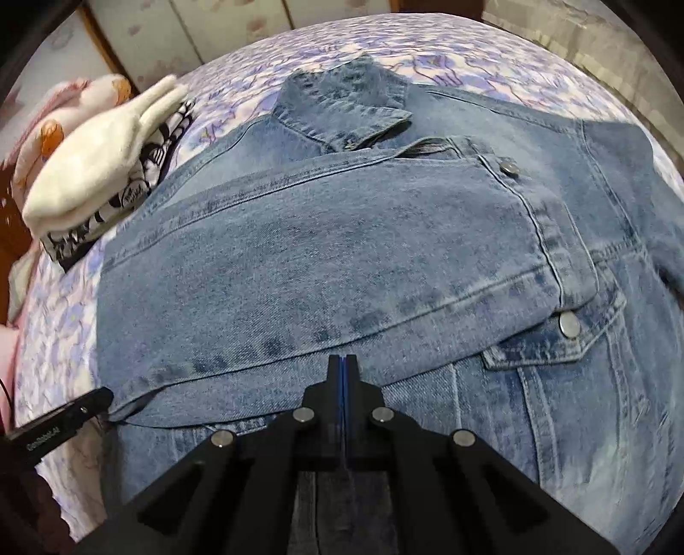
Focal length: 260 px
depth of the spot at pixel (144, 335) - 157 mm
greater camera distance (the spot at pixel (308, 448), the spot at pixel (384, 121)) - The spot at pixel (384, 121)
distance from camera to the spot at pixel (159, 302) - 166 mm
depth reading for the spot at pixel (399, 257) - 140 mm
